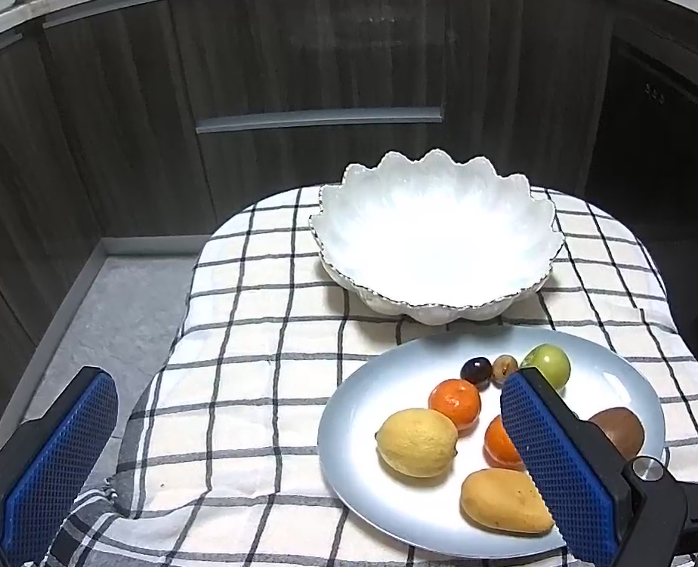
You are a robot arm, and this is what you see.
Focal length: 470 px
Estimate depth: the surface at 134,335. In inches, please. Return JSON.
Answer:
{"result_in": 44.3}
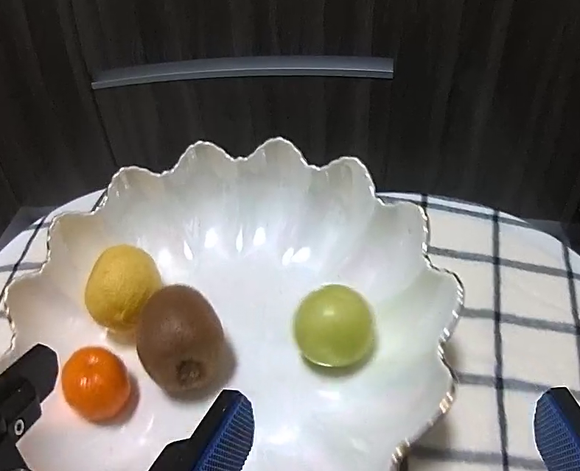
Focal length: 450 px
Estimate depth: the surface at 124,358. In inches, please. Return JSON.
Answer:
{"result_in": 11.7}
